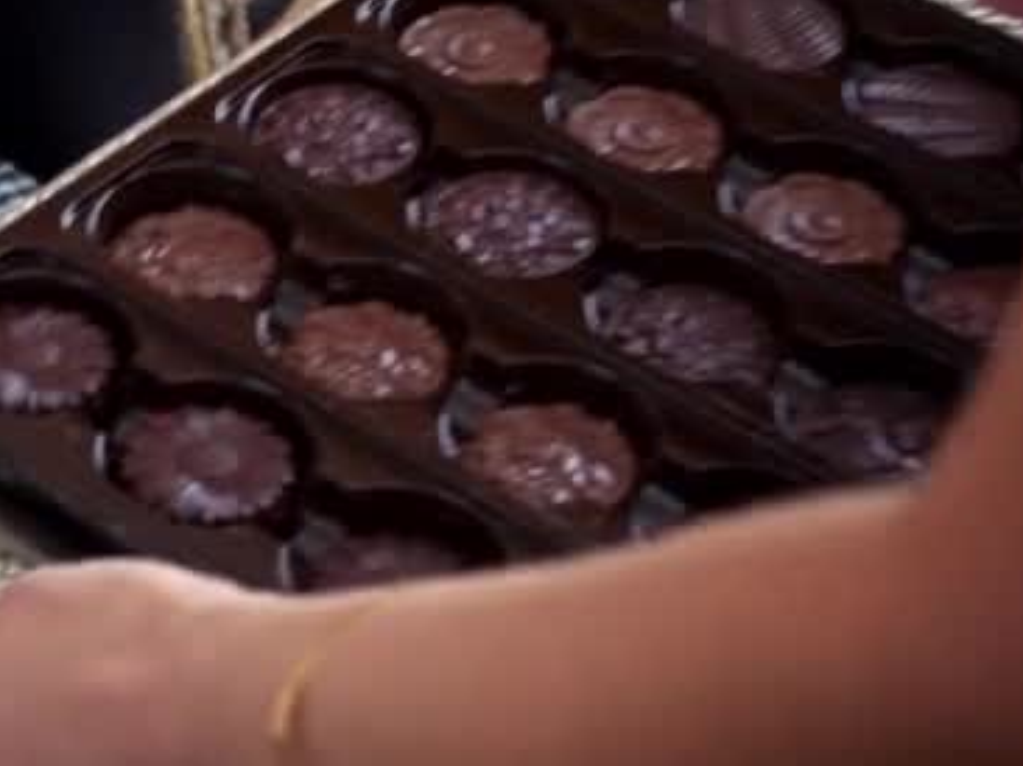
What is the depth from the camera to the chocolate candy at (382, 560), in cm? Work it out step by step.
Edge pixels: (280, 572), (460, 554)
Actual span parallel to the image plane ≈ 3.4 cm
Span in pixels = √((460 − 280)² + (572 − 554)²) = 181 px
Focal length ≈ 3920 px
Distance = focal length × actual span ÷ span in pixels = 3920 × 3.4 ÷ 181 = 73.6 cm
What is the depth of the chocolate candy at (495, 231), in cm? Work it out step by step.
Edge pixels: (412, 224), (599, 224)
Actual span parallel to the image plane ≈ 3.8 cm
Span in pixels = 599 − 412 = 187 px
Distance = focal length × actual span ÷ span in pixels = 3920 × 3.8 ÷ 187 = 79.7 cm
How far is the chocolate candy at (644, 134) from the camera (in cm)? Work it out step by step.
Edge pixels: (565, 115), (724, 144)
Actual span parallel to the image plane ≈ 3.4 cm
Span in pixels = √((724 − 565)² + (144 − 115)²) = 162 px
Distance = focal length × actual span ÷ span in pixels = 3920 × 3.4 ÷ 162 = 82.3 cm
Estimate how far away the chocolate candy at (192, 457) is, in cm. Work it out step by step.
Edge pixels: (113, 461), (295, 461)
Actual span parallel to the image plane ≈ 3.5 cm
Span in pixels = 295 − 113 = 182 px
Distance = focal length × actual span ÷ span in pixels = 3920 × 3.5 ÷ 182 = 75.4 cm
